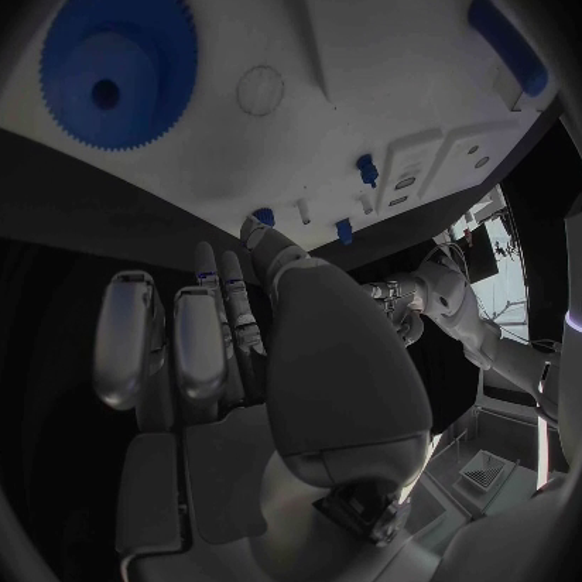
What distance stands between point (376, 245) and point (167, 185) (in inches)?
18.47

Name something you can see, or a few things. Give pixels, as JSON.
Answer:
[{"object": "gear", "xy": [117, 64]}]

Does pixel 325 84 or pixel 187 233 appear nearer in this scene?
pixel 325 84

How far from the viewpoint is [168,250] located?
0.629ft

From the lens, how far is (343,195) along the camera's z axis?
0.195 meters

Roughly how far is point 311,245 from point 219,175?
220 mm

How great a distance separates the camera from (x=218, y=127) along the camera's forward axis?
0.278 ft

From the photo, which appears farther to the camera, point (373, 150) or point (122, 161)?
point (373, 150)

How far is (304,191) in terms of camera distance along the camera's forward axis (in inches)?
6.64

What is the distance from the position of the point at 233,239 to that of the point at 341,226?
14.7 cm

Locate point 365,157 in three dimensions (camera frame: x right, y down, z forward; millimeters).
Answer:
(63, -89, 139)

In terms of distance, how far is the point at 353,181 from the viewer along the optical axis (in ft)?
0.569

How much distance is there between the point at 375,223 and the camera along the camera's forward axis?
0.310 metres

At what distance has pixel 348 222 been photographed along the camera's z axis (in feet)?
0.839

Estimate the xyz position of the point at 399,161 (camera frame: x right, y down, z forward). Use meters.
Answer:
(0.098, -0.092, 0.141)

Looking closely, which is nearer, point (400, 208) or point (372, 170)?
point (372, 170)

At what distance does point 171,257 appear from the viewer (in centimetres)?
20.9

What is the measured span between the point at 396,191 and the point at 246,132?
178 millimetres
